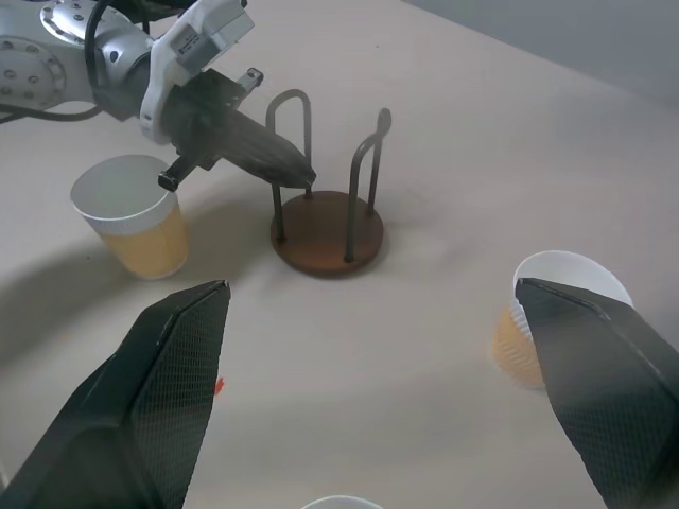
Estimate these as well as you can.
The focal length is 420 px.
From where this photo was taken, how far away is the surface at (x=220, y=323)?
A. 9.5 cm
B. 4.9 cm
A.

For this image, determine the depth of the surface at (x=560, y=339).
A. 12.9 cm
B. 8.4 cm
B.

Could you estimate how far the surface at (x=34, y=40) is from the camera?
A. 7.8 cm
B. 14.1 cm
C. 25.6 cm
C.

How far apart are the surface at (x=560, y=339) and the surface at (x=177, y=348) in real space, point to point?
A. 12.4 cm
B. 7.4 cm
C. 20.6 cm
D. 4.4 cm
B.

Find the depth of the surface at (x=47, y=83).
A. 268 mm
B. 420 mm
A.

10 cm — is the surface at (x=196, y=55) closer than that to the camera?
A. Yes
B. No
B.

